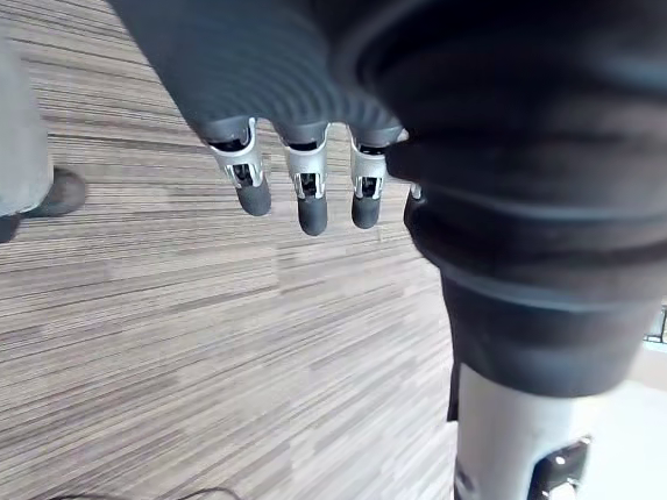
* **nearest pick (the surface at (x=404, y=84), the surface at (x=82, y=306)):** the surface at (x=404, y=84)
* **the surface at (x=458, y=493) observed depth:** 110 mm
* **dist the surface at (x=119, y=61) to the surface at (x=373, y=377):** 1030 mm
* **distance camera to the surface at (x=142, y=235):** 611 mm
